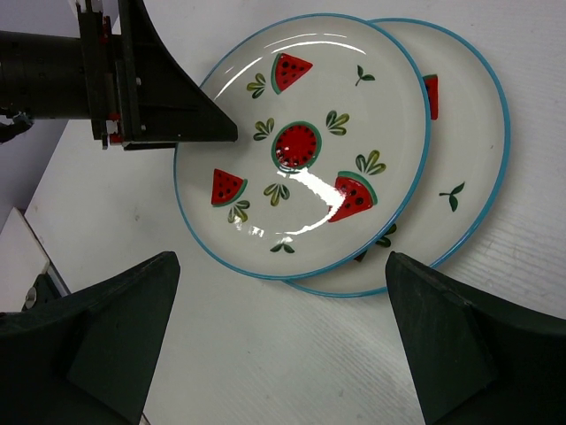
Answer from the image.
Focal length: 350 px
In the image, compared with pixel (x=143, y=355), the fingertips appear higher.
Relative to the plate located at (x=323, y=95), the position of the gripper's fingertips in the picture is lower.
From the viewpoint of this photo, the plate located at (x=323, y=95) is 26.6 cm away.
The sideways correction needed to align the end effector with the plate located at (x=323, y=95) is 3.2 cm to the right.
